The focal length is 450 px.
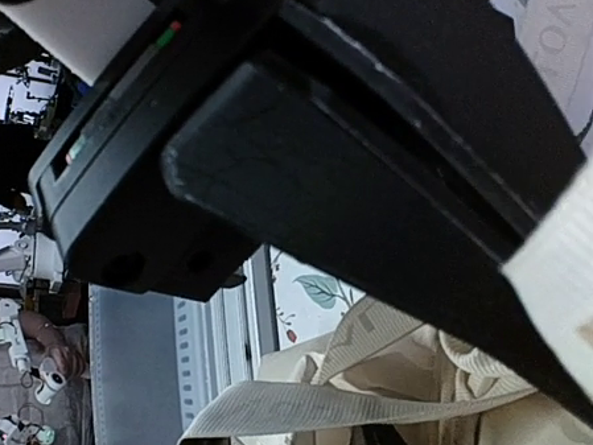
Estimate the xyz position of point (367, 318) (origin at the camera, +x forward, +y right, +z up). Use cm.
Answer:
(11.7, 1.9, -2.6)

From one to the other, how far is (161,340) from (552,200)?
1.261ft

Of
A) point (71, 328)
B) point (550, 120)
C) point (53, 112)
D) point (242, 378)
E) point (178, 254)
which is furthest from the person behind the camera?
point (53, 112)

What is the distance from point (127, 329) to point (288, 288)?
32.8 cm

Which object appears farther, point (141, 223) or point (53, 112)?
point (53, 112)

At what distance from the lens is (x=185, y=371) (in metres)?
0.33

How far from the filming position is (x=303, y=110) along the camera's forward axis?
49mm

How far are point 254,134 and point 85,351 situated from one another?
1.05 m

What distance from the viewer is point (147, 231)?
66 millimetres

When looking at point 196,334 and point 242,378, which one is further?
point 196,334

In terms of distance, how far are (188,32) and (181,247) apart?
0.113ft

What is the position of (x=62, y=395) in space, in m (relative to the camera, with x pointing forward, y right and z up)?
(0.844, -0.505, -0.384)

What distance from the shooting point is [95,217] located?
0.191 ft

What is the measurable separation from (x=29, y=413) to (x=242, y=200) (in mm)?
1057

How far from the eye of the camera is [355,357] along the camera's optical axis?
113mm

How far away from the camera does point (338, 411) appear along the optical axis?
0.294ft

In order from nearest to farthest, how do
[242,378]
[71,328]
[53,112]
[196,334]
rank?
[242,378] < [196,334] < [71,328] < [53,112]

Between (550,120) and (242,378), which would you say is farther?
(242,378)

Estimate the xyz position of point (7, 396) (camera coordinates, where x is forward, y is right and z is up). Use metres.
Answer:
(0.816, -0.642, -0.401)

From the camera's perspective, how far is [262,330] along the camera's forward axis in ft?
0.82

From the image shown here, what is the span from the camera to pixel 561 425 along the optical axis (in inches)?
3.44

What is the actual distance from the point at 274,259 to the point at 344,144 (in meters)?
0.20

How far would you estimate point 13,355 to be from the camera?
0.80 m
